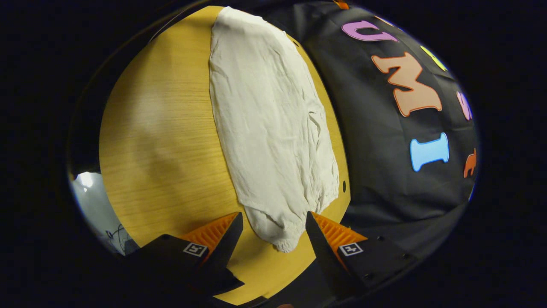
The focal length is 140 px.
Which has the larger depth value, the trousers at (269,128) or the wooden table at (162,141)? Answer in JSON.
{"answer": "trousers"}
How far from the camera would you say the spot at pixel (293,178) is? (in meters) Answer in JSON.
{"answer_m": 0.207}
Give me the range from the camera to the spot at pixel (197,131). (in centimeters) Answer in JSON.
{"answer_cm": 12.0}
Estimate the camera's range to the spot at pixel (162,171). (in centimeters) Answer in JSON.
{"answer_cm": 8.9}
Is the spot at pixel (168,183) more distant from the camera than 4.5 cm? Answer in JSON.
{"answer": true}
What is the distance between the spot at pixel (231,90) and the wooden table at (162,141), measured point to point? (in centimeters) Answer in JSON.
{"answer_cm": 10.5}
